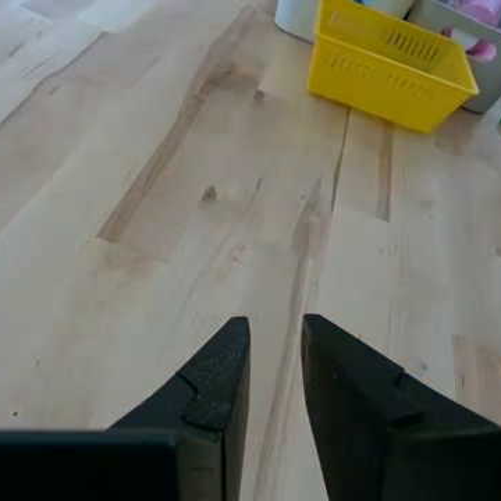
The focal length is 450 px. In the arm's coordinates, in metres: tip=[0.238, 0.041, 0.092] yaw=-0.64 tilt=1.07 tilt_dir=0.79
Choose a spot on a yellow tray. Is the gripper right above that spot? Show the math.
Yellow tray: pixel (390, 68)
Spot straight below the gripper: (196, 462)
Offset right in the image ≈ 0.143 m
Offset up in the image ≈ 0.311 m
Image right, in the arm's axes = (cos(yaw), sin(yaw)) = (cos(-0.64), sin(-0.64)) = (0.802, -0.597)
Image up, in the arm's axes = (-sin(yaw), cos(yaw)) = (0.597, 0.802)
Move = offset right * image right + offset up * image up = 0.143 * (0.802, -0.597) + 0.311 * (0.597, 0.802) = (0.300, 0.164) m
Target = tip + move = (0.238, 0.041) + (0.300, 0.164) = (0.538, 0.205) m
Distance to move = sqrt(0.300^2 + 0.164^2) = 0.342 m
Lined up (within 0.02 m)? 0.342 >= 0.02, so no
